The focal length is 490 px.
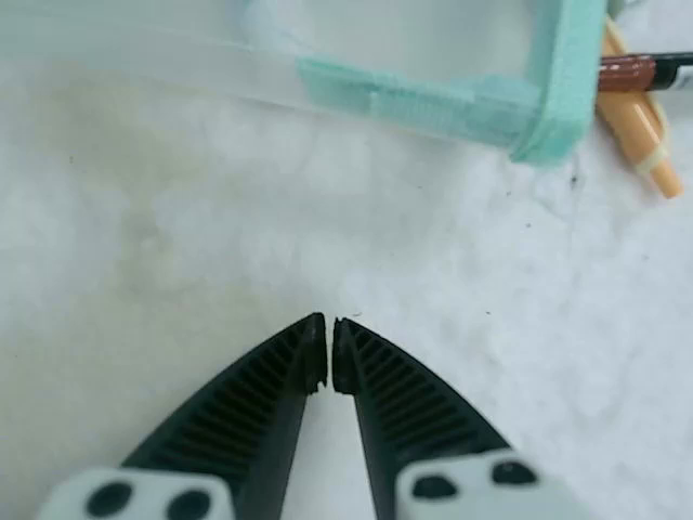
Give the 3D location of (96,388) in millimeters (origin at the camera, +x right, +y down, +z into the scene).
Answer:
(-73, 36, 139)

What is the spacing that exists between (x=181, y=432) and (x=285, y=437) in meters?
0.021

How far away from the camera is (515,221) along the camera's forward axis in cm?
14.8

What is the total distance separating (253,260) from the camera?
14.4 centimetres

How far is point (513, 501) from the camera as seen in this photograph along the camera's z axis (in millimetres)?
72

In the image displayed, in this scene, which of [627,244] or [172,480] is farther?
[627,244]

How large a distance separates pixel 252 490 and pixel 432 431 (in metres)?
0.034

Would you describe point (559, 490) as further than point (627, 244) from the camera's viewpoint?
No

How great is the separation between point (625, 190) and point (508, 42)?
0.188 feet

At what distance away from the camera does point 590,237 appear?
148 millimetres

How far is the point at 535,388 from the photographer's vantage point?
14.4cm

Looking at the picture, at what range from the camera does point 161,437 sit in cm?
9.1

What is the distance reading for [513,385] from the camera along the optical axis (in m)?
0.144

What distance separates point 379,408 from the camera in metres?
0.099

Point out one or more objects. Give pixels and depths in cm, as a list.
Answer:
- orange pen (639, 134): 14.1 cm

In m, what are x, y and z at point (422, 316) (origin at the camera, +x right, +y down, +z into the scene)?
(0.020, 0.017, 0.145)

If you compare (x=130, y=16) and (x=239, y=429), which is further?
(x=130, y=16)
